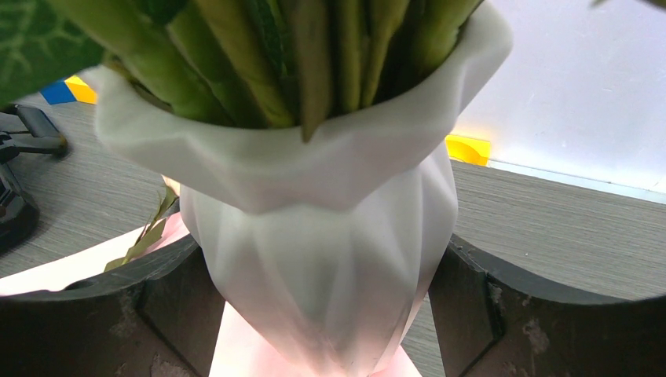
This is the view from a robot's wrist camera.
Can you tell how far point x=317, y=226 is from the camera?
Point x=317, y=226 sits about 6.9 centimetres away.
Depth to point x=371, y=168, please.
6.4 centimetres, roughly.
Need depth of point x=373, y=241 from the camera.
Looks like 7.3 centimetres.
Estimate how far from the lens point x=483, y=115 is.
Depth: 35.5 centimetres.
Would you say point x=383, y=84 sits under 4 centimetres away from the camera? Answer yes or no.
no
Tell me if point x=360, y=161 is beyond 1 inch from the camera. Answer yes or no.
yes
